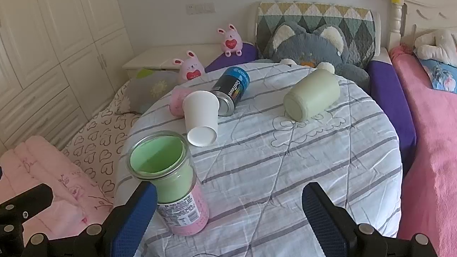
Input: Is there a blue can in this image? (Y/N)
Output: Y
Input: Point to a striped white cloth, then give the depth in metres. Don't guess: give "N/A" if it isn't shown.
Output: 304,168, 0.31 m
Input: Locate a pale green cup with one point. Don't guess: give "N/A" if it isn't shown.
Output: 310,99
